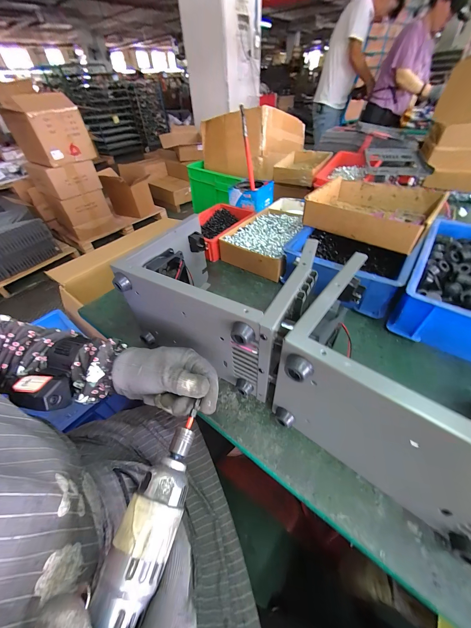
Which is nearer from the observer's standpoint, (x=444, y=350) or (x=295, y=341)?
(x=295, y=341)

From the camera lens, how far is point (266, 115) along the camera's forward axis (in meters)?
0.97

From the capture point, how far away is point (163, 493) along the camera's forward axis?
0.18 meters

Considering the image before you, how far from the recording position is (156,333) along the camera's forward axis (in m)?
0.37

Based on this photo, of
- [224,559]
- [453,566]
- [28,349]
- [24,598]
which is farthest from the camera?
[224,559]

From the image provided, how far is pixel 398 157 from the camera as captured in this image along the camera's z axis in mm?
717

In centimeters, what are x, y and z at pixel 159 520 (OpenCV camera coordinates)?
(-5.4, 14.8, 16.8)

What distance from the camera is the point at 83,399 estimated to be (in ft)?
0.90

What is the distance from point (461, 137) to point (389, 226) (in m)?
0.62

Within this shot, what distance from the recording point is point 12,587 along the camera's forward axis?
0.15 m

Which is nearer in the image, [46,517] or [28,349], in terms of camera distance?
[46,517]

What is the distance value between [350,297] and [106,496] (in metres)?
0.39

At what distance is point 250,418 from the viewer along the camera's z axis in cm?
30.3

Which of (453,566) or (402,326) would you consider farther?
(402,326)

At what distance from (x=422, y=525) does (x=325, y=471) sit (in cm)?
9.2

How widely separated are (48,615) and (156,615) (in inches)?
2.43

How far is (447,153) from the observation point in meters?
0.72

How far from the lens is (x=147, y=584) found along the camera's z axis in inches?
6.01

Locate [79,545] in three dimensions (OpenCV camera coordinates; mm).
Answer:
(-124, 184, 187)

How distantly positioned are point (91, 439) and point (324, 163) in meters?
0.92

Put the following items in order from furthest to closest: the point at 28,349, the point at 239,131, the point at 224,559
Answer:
the point at 239,131, the point at 224,559, the point at 28,349

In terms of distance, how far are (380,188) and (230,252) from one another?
0.37 metres

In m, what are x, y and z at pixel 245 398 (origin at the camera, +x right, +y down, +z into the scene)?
(0.014, 0.115, 0.321)
